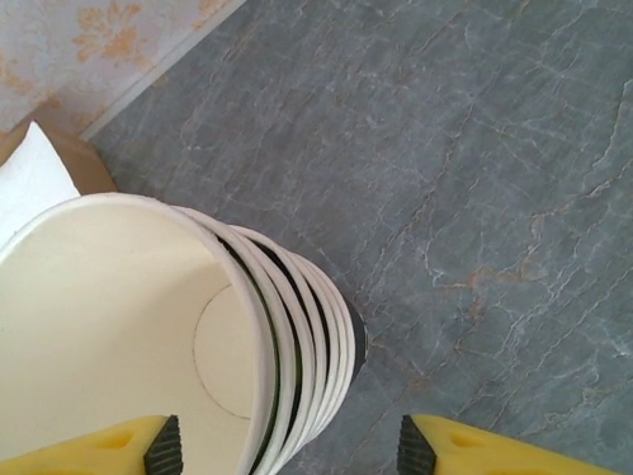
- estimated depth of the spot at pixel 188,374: 8 inches
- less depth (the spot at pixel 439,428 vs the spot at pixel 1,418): the spot at pixel 439,428
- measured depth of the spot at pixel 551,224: 11 inches
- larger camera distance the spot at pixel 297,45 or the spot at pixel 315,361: the spot at pixel 297,45
